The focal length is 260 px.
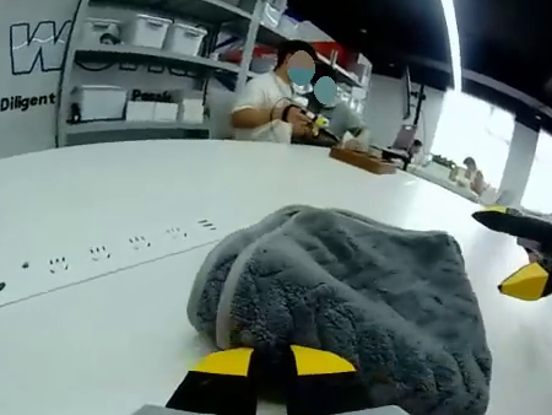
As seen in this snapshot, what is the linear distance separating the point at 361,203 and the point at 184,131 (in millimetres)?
2481

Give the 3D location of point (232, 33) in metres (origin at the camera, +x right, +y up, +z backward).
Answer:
(-0.483, 2.040, -2.518)

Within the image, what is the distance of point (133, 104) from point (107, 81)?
0.512m

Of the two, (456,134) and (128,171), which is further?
(456,134)

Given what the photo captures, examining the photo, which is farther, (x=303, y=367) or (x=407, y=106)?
(x=407, y=106)

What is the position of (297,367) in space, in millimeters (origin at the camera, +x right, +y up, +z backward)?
(8, -56, -80)

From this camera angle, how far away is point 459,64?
2844mm

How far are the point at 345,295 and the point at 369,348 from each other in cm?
3.0

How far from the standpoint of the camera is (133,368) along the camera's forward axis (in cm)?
10.6

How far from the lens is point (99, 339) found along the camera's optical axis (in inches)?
4.53

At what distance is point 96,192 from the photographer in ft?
1.010

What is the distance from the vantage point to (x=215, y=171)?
513 mm

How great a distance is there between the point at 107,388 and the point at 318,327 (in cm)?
11.6

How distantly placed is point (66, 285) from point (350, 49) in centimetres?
557.3

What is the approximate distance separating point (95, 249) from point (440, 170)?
145.98 inches

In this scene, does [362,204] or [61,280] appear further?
[362,204]

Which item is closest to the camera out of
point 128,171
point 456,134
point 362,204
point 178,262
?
point 178,262

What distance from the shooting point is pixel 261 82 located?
1297mm

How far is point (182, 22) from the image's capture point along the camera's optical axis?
2.027 meters

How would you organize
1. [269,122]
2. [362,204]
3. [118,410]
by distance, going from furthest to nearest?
1. [269,122]
2. [362,204]
3. [118,410]

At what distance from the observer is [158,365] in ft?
0.374

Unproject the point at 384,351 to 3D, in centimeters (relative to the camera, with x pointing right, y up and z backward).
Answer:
(5.1, -6.5, -9.9)

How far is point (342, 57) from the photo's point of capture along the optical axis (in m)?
4.267
